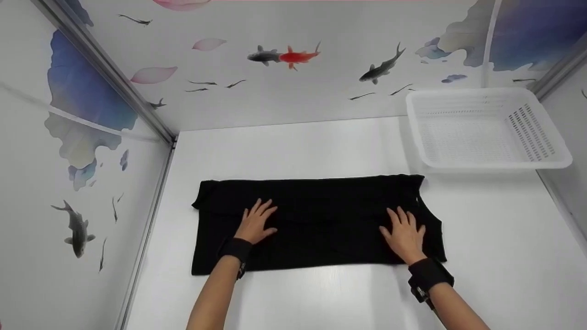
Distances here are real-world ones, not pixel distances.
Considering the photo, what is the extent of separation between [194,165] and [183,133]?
0.16 metres

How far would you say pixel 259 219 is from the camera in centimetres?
62.5

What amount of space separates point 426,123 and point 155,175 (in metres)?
0.91

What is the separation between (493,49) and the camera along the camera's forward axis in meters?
0.62

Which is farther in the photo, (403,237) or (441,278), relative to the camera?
(403,237)

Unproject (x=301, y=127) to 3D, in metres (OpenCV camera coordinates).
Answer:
(0.044, -0.133, 0.873)

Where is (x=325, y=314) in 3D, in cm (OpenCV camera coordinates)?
(8.4, 34.9, 56.5)

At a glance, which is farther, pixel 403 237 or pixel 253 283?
pixel 253 283

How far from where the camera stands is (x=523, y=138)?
70.4 centimetres

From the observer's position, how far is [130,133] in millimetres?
731

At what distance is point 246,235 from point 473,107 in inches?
30.54

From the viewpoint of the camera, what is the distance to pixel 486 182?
678 millimetres

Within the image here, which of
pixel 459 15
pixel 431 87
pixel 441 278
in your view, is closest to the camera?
pixel 441 278

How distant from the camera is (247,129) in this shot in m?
0.89

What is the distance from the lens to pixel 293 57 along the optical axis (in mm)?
647

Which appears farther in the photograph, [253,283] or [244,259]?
[253,283]

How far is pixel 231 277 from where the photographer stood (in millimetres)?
473

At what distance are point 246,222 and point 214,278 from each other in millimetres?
184

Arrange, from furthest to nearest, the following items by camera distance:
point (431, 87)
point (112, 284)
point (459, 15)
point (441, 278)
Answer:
point (431, 87), point (112, 284), point (459, 15), point (441, 278)

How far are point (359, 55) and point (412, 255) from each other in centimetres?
50.8

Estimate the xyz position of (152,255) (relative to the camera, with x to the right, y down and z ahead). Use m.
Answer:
(-0.376, 0.250, 0.668)

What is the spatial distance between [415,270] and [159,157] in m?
0.85

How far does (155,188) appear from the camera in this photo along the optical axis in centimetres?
83.1
